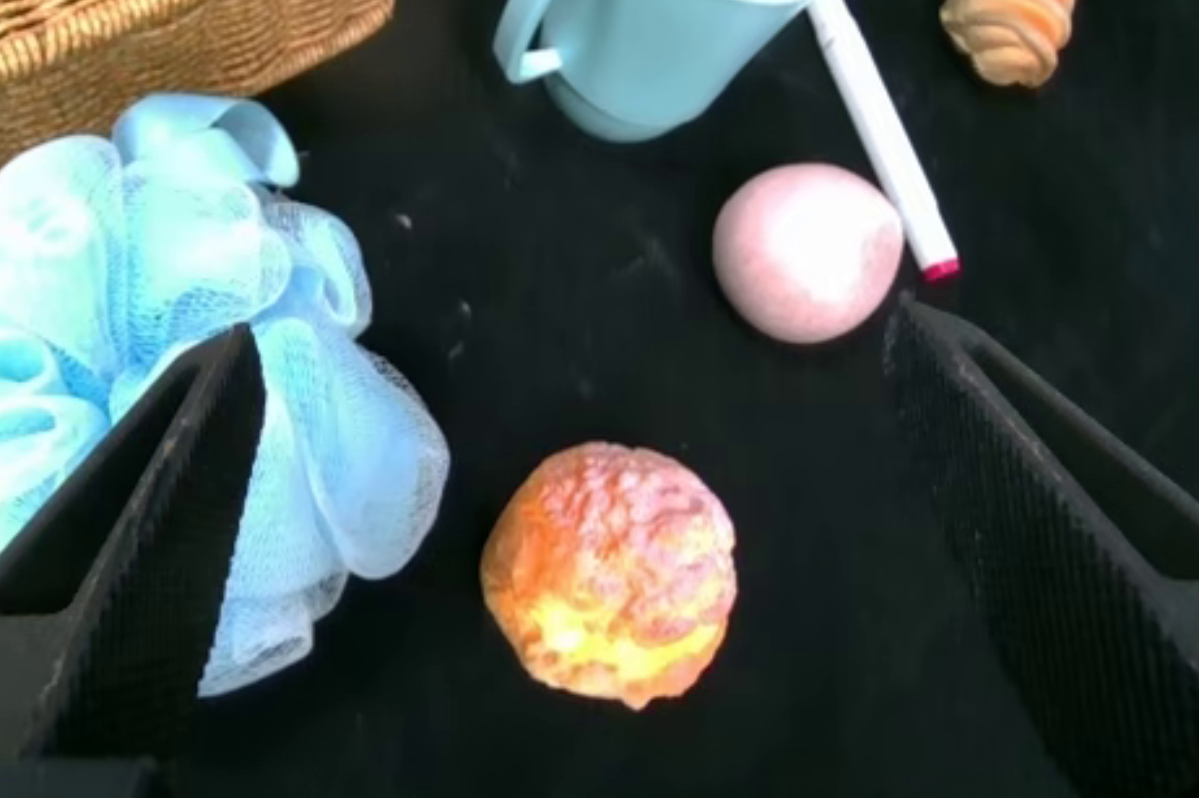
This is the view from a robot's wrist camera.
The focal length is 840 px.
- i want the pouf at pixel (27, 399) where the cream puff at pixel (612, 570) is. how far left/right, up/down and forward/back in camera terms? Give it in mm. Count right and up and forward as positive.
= (113, -49, 78)
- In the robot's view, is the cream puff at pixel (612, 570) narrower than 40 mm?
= No.
